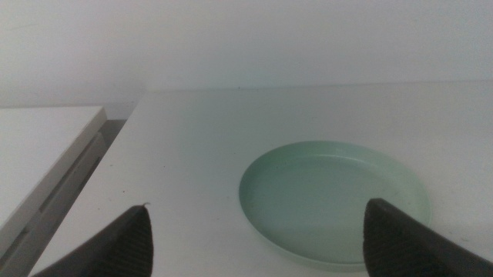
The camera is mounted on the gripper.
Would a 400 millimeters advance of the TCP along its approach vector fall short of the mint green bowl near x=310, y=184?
No
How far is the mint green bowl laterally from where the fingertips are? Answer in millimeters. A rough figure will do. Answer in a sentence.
To line the gripper up with the mint green bowl, it needs to move 70 millimeters to the right.
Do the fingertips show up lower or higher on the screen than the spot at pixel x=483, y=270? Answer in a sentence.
The fingertips are higher in the shot.
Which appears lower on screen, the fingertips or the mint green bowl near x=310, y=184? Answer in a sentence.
The fingertips are lower in the picture.
